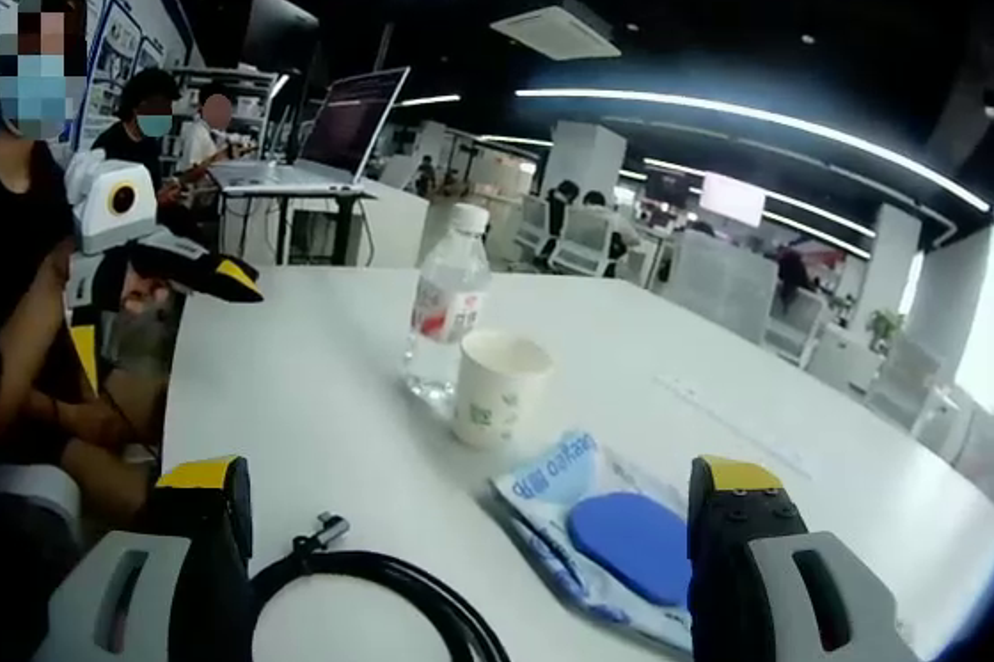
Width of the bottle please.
The real-world width of the bottle is close to 0.054m.
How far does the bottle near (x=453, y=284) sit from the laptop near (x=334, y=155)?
The straight-line distance between the laptop near (x=334, y=155) and the bottle near (x=453, y=284) is 0.548m.
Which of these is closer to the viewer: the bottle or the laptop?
Of the laptop and the bottle, the one nearer the lens is the bottle.
